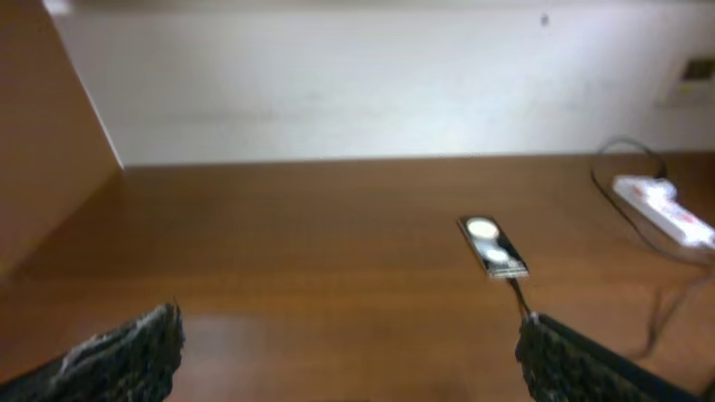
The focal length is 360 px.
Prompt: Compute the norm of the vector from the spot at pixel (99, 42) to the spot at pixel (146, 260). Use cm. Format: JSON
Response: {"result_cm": 50.9}

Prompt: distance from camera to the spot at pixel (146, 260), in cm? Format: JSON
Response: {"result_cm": 62.7}

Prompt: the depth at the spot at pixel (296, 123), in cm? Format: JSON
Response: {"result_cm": 90.1}

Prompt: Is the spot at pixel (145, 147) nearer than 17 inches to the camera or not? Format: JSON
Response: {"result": false}

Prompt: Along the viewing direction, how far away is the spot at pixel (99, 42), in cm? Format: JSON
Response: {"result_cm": 77.8}

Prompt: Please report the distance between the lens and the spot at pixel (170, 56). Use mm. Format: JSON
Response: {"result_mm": 799}

